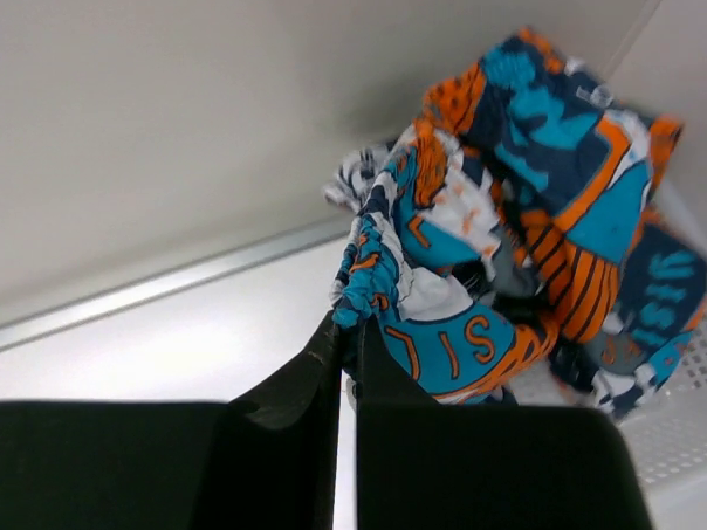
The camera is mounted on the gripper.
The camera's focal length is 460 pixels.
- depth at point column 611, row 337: 34.1cm
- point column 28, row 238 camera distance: 36.6cm
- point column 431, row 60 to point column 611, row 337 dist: 25.0cm
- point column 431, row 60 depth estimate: 33.7cm
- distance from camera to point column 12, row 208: 32.9cm
